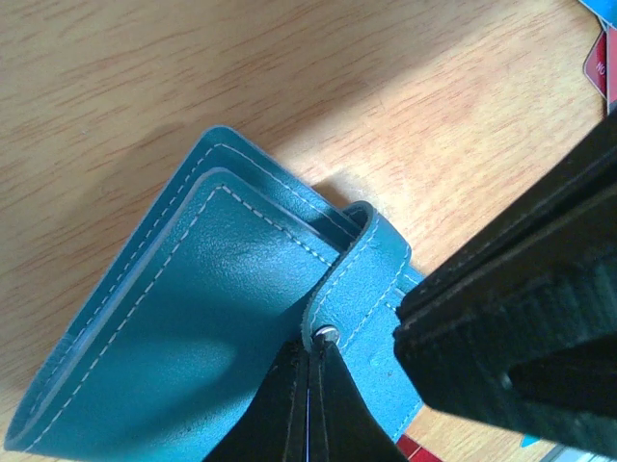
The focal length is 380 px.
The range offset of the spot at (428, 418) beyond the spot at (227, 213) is 3.4 inches.
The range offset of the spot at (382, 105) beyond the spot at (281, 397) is 1.4 inches.
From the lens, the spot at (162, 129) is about 3.2 inches away.
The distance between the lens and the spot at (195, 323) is 3.2 inches.
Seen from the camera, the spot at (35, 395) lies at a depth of 3.2 inches.
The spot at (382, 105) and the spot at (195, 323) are 2.9 inches apart.
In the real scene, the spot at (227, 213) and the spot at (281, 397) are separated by 1.4 inches, point to point.
